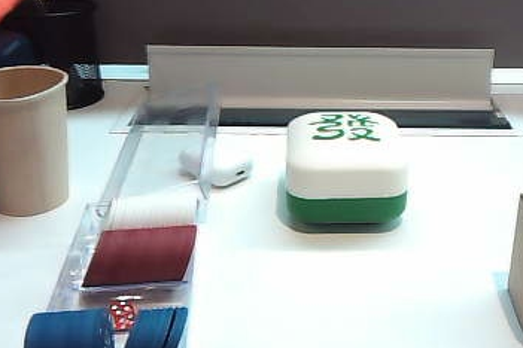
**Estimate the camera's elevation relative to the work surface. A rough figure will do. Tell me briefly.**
It's 252 millimetres up.

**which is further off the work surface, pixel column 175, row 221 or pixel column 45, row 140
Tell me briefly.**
It's pixel column 45, row 140.

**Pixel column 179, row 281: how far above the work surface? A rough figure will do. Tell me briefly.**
It's 20 millimetres up.

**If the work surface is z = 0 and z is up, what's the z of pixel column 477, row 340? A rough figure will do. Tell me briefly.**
Its height is 0 millimetres.

